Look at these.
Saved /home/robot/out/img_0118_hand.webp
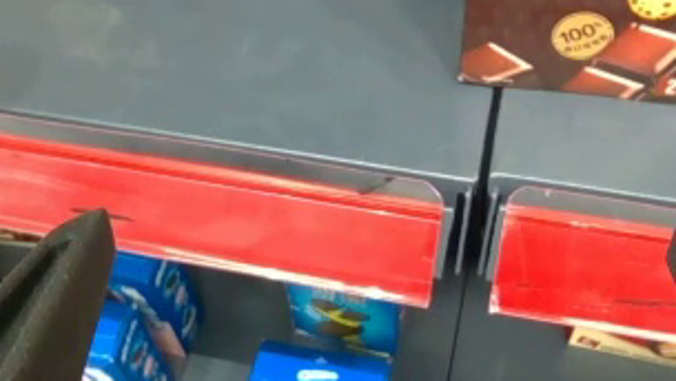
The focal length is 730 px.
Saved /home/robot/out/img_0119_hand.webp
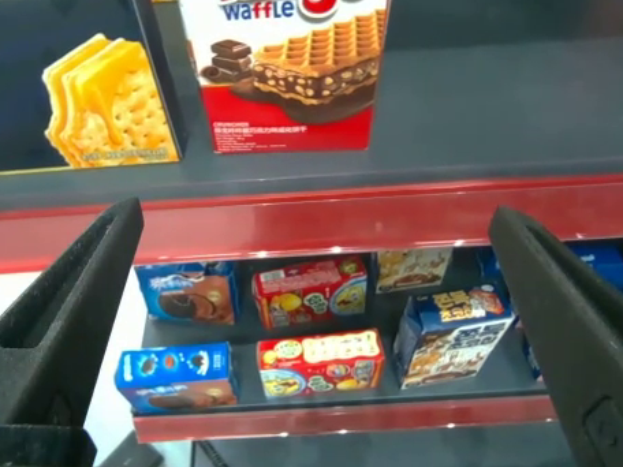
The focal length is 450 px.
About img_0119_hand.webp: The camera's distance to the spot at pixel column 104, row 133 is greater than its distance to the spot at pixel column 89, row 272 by 5.9 inches.
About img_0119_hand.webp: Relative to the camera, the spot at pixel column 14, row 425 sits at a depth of 2.4 inches.
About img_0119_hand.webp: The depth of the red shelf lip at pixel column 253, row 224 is 10.1 inches.
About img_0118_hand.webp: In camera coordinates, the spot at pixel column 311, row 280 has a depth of 10.6 inches.
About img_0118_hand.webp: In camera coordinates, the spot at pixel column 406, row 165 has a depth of 10.0 inches.
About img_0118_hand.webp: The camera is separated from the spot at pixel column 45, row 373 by 3.7 inches.
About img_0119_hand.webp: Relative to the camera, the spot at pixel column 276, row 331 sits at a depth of 23.5 inches.
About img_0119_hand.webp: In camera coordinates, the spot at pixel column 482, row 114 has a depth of 11.4 inches.
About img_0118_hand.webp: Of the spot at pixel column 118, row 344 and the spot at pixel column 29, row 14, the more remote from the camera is the spot at pixel column 118, row 344.
